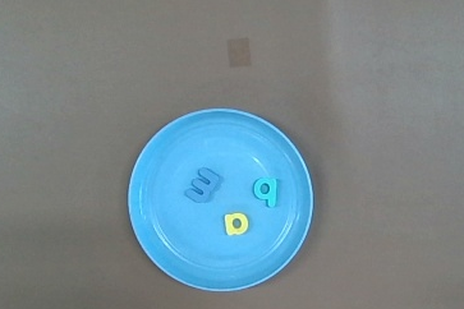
### would the blue plate be more than 15 in across
(Y/N)
N

